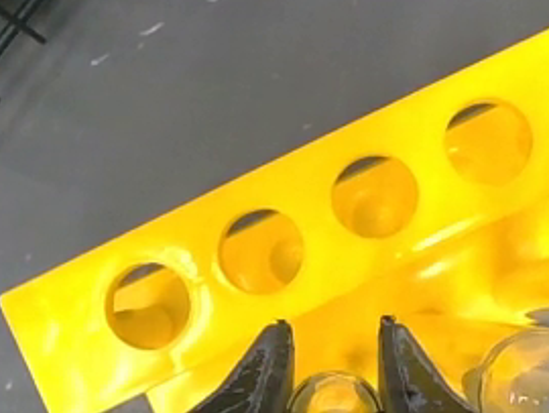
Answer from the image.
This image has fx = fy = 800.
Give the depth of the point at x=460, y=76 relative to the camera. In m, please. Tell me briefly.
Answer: It's 0.201 m away.
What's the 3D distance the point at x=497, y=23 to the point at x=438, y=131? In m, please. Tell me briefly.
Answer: ~0.112 m
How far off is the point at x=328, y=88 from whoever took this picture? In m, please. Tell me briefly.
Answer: It's roughly 0.297 m from the lens.
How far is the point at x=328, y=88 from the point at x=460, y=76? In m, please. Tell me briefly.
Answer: It's about 0.101 m.
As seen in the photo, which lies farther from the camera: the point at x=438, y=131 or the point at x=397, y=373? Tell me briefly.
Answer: The farther one is the point at x=438, y=131.
